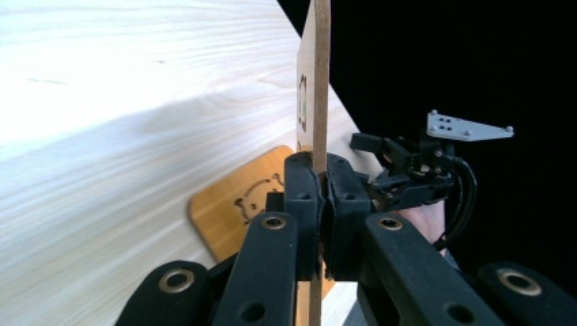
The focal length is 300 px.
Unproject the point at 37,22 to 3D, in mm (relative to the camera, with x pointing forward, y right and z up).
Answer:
(210, -179, 101)

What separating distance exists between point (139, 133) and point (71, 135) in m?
0.04

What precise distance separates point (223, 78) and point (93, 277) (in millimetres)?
214

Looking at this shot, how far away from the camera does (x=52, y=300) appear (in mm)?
158

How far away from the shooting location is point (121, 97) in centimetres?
22.9

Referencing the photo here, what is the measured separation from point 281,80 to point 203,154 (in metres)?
0.17

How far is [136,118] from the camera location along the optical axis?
230 millimetres

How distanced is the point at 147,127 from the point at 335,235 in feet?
0.67

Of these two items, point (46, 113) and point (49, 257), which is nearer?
point (49, 257)

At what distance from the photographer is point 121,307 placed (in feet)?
0.58

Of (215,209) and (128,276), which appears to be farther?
(215,209)

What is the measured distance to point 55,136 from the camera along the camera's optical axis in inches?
7.44

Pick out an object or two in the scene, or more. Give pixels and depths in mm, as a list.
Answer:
- board (320, 75): 89 mm

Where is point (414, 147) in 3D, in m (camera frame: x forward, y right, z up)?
(0.380, 0.162, 0.021)

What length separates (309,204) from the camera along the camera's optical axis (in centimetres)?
8.1

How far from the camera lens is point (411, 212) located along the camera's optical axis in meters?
0.34

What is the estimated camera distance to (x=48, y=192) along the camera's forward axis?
0.574 feet

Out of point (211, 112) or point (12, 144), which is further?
point (211, 112)
